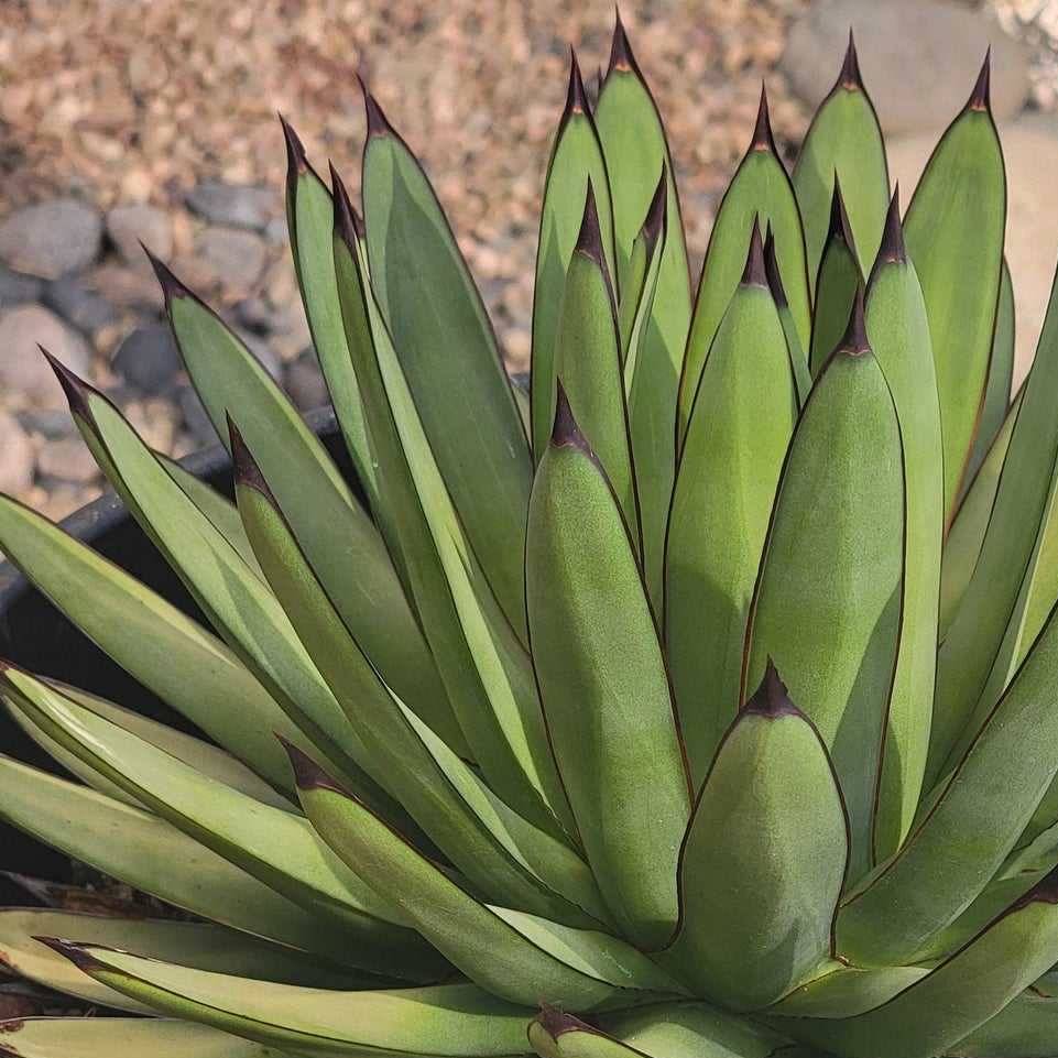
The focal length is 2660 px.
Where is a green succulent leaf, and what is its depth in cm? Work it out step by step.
Position in the image: (840, 567)
Edge pixels: (854, 868), (860, 300)
Size in the image = √((860 − 854)² + (868 − 300)²) = 568 px
Real size ≈ 13.0 cm
Distance = focal length × real size / size in the image = 2660 × 13.0 / 568 = 60.9 cm
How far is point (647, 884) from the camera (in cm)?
64.1
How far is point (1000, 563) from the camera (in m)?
0.682
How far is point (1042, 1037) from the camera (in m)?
0.631
